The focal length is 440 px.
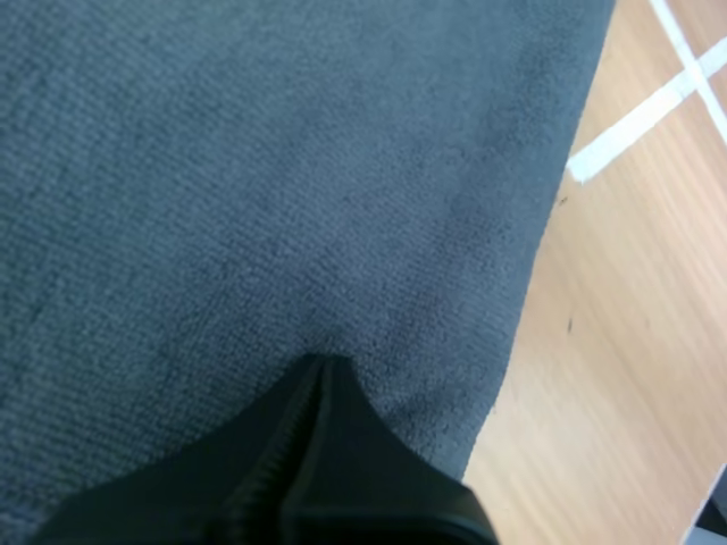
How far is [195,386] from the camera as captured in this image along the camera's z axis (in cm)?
9.5

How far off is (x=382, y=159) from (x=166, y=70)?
54 millimetres

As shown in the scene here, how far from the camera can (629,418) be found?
5.99 inches

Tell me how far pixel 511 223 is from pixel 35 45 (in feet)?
0.399

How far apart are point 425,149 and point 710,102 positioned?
14.8cm

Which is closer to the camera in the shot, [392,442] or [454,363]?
[392,442]

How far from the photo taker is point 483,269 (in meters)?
0.129

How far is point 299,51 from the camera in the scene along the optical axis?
0.350 ft

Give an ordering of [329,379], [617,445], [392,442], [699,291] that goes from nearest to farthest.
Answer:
[392,442]
[329,379]
[617,445]
[699,291]

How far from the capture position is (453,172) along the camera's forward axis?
0.128 meters

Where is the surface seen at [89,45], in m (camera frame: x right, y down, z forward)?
(-0.056, -0.045, 0.087)

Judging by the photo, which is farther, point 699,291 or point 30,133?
point 699,291

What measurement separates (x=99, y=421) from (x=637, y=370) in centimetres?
16.4

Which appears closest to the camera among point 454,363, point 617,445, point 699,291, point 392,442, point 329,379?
point 392,442

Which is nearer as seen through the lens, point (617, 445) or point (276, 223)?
point (276, 223)

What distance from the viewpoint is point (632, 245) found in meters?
0.159

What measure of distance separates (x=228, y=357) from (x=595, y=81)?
0.154m

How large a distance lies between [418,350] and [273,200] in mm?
55

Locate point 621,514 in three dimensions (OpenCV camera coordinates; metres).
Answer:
(0.085, 0.083, 0.147)

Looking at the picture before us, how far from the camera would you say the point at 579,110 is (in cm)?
14.7

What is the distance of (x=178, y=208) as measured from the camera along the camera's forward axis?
0.095 metres

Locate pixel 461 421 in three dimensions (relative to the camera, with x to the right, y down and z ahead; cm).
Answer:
(2.5, 4.2, 12.3)

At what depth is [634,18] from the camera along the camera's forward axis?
168 mm
